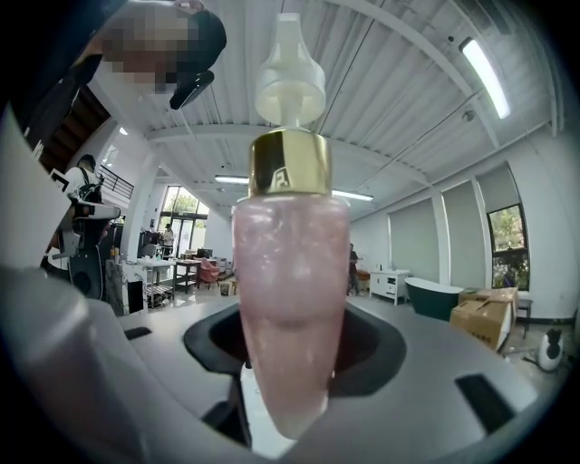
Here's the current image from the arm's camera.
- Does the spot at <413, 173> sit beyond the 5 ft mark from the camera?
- yes
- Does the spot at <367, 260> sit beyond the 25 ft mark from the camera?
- no
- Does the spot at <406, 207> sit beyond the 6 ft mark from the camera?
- yes
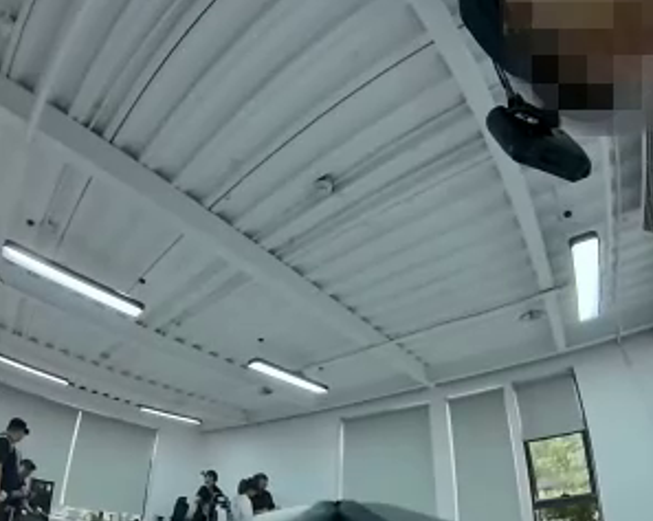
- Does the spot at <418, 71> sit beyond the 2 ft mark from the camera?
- yes
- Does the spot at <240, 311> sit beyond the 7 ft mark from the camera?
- yes
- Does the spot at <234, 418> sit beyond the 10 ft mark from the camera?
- yes
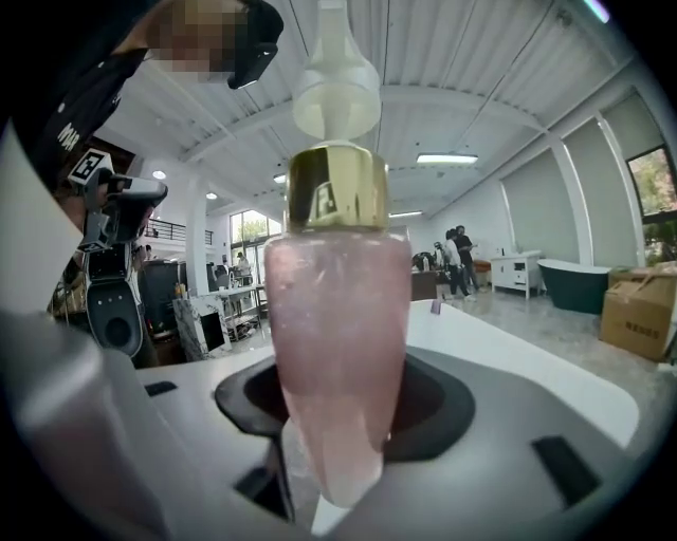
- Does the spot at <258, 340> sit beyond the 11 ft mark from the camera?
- no
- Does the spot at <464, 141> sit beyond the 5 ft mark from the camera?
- yes
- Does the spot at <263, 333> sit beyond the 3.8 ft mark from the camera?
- yes
